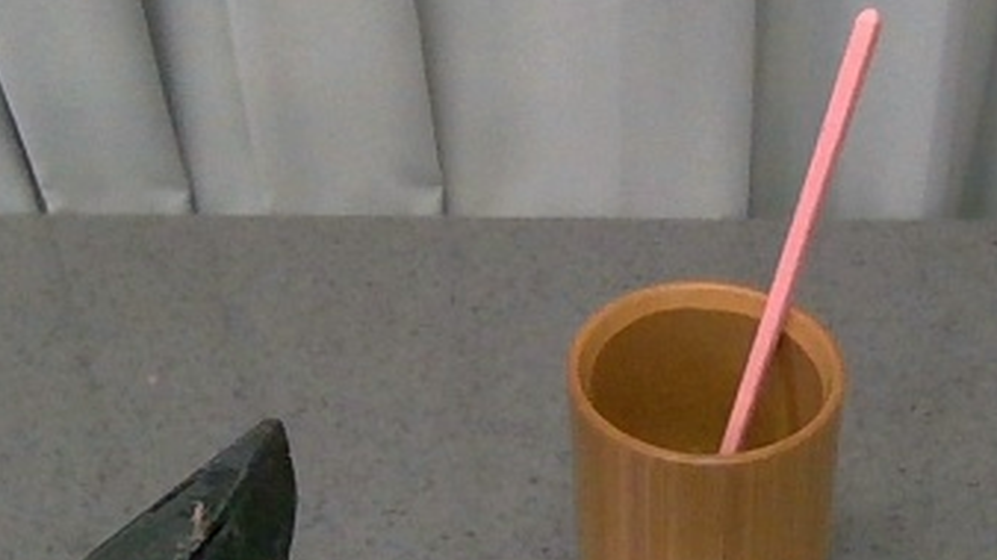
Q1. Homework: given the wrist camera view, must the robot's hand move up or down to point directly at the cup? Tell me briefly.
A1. Down, as the camera sees it.

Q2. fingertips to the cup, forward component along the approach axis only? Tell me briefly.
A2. 0.161 m along the approach axis.

